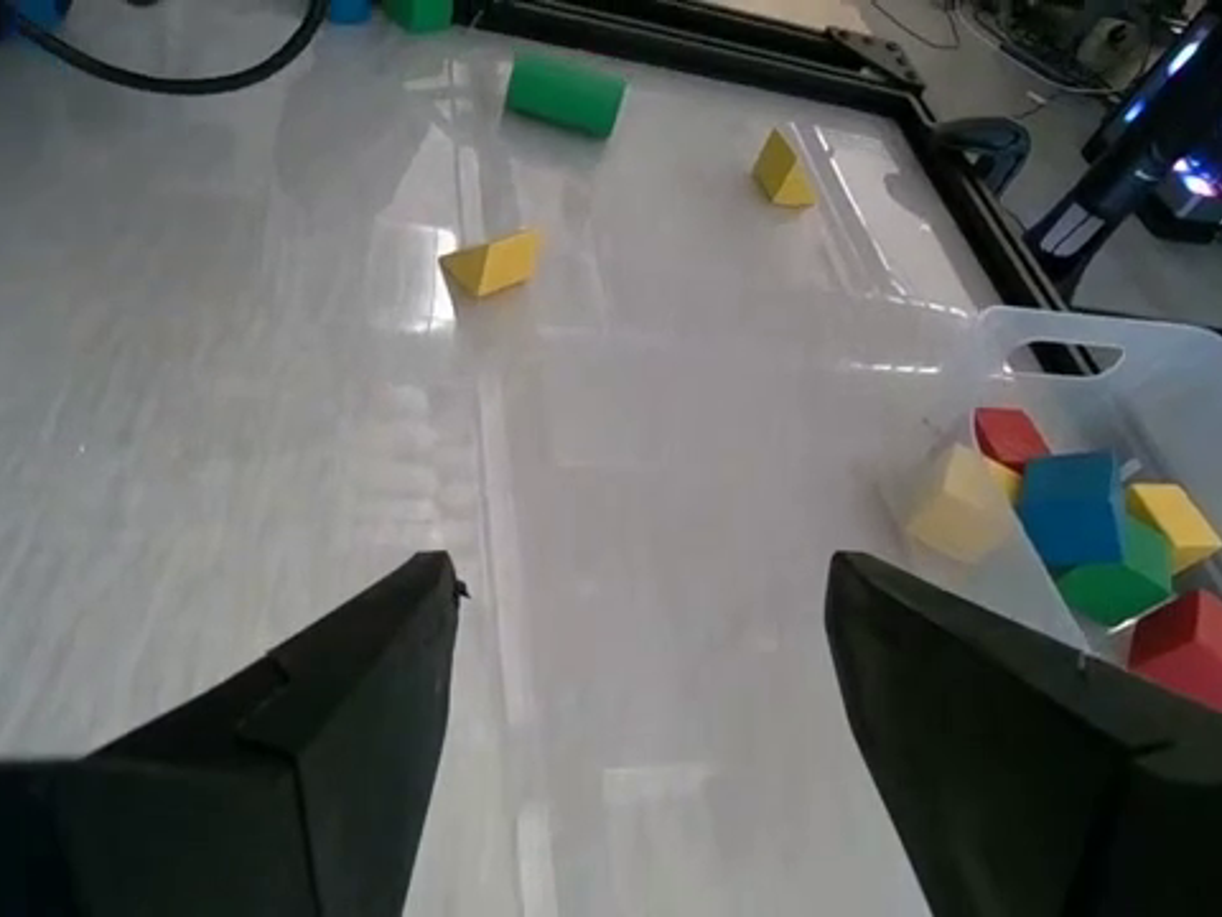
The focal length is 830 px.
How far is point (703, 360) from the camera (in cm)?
37.7
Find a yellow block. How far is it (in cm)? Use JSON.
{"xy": [1162, 508], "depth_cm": 33.8}
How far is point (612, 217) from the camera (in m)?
0.425
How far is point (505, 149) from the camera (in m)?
0.440
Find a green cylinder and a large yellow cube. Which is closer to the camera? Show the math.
Green cylinder: pixel (563, 92), depth ≈ 44.3 cm
Large yellow cube: pixel (958, 523), depth ≈ 31.8 cm
Compare the depths: 31.8 < 44.3
Closer to the camera: large yellow cube
